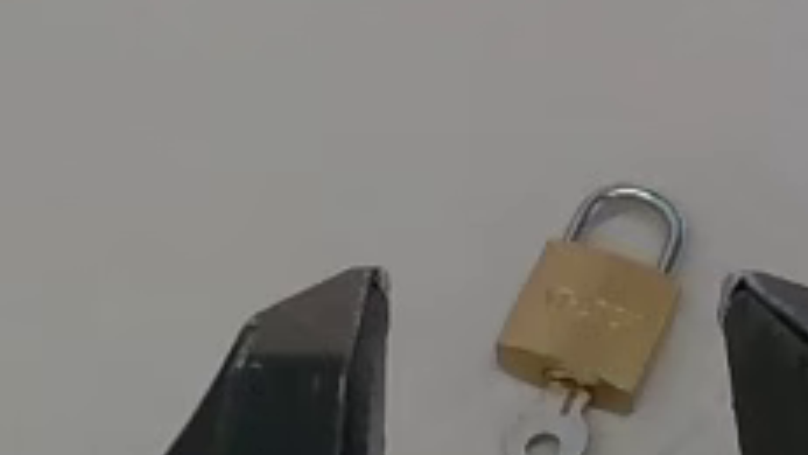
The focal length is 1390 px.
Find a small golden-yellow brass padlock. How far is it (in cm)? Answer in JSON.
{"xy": [592, 313], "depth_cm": 22.0}
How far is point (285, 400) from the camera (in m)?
0.08
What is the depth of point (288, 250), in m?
0.24
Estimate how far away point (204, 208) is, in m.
0.25
